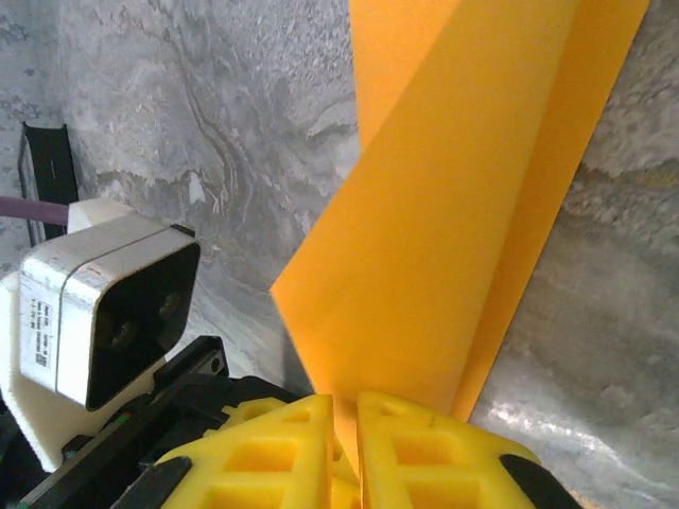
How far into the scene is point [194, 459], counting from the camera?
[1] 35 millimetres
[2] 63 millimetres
[2] 63 millimetres
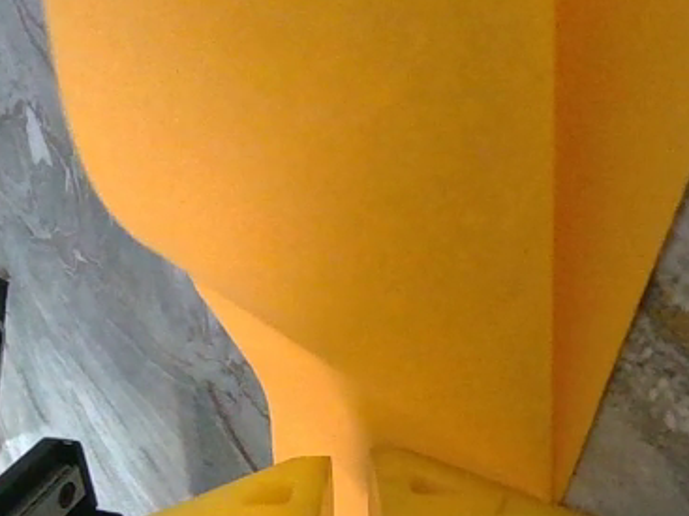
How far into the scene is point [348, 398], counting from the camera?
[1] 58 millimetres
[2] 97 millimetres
[2] 97 millimetres
